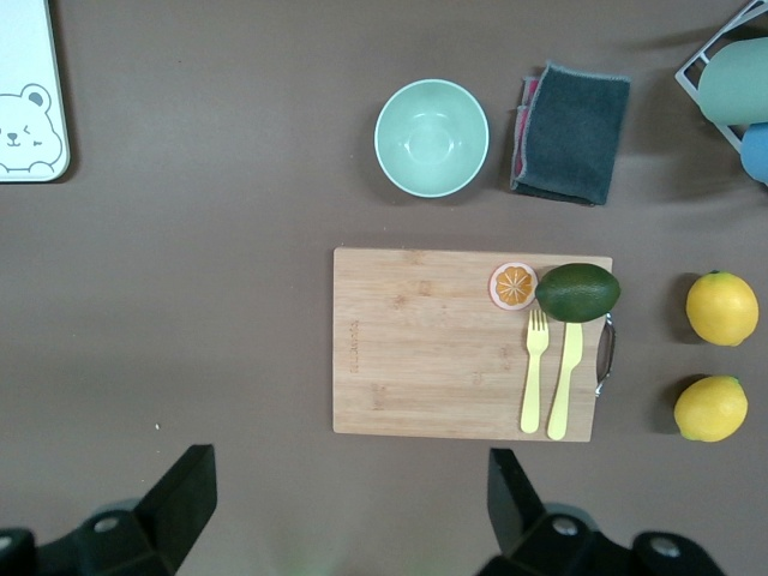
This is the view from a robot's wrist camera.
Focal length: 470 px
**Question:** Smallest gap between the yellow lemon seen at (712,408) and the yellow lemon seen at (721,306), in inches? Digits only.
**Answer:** 1.7

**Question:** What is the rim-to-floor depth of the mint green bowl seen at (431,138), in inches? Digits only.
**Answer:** 1.5

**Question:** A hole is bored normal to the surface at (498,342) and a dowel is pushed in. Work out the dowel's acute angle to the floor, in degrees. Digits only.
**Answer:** 89

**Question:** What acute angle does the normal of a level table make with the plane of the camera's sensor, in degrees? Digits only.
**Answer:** 79

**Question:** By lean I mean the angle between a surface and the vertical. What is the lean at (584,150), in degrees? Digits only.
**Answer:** 81

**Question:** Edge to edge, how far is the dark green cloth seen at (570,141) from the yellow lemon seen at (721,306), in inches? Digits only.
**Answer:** 5.6

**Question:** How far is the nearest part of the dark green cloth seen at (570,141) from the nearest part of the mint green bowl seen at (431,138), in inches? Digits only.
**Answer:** 1.6

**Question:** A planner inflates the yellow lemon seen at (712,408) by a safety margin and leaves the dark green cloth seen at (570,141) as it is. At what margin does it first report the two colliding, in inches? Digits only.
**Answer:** 9.5

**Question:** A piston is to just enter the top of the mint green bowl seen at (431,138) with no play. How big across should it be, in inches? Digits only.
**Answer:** 4.2

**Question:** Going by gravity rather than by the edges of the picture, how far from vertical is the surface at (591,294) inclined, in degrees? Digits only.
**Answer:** 82

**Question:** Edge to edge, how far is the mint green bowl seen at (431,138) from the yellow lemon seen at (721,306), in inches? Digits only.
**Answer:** 11.2

